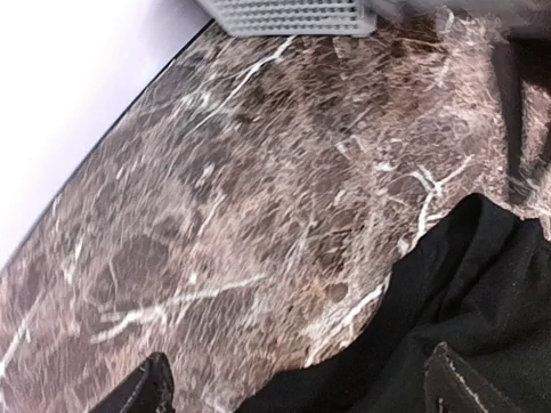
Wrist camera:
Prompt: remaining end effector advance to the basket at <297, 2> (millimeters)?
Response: 376 millimeters

